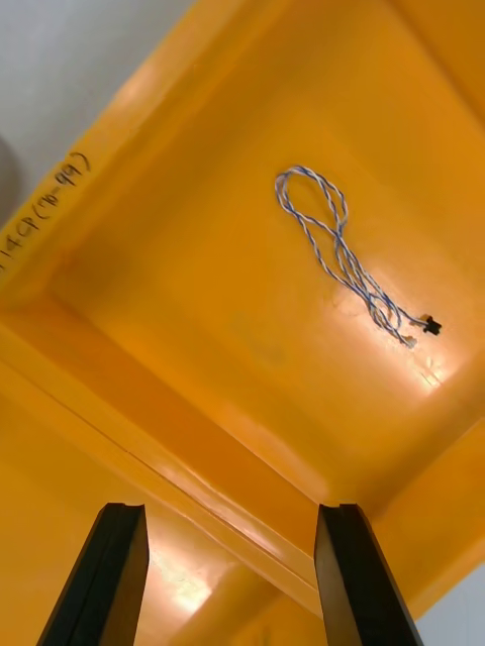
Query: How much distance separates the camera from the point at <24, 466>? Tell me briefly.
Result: Around 0.281 m.
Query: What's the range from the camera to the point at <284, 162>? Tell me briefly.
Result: About 0.247 m from the camera.
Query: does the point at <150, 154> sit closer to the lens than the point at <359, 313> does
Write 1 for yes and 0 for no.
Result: 1
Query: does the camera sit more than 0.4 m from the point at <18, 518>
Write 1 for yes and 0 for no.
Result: 0
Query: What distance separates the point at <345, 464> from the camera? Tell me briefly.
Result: 0.306 m.
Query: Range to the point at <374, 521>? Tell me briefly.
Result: 0.319 m from the camera.
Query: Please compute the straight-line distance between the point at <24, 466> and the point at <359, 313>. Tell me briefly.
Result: I'd say 0.260 m.
